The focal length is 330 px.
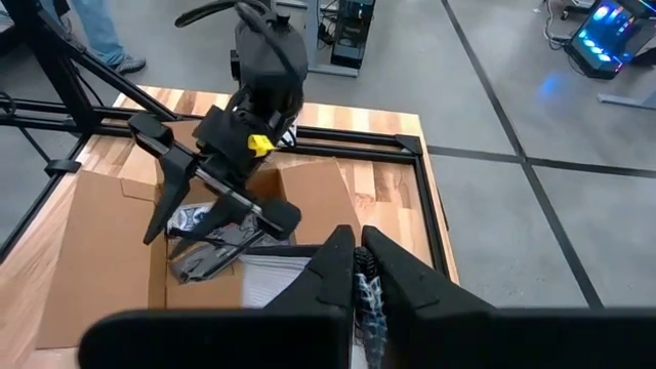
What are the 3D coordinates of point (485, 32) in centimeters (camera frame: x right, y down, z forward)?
(155.8, -147.4, 323.6)

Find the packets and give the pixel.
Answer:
[205, 246]

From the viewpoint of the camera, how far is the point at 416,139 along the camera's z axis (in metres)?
0.809

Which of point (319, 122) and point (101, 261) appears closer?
point (101, 261)

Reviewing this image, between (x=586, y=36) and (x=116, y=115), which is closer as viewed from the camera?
(x=116, y=115)

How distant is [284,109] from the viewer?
0.342 m

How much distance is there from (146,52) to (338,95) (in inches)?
54.49

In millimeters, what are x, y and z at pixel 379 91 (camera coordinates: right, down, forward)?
(380, -648, 2366)

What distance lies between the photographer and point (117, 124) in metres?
0.742

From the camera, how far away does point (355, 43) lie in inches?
92.99

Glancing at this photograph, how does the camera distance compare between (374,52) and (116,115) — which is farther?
(374,52)

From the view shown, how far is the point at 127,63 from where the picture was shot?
217.0cm

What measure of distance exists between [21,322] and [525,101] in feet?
9.520

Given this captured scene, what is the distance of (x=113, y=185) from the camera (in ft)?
1.630

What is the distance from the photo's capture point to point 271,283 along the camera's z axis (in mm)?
545

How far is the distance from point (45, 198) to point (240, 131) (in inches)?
21.65

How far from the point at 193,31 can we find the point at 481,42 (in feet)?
8.288

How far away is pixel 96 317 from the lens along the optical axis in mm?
382
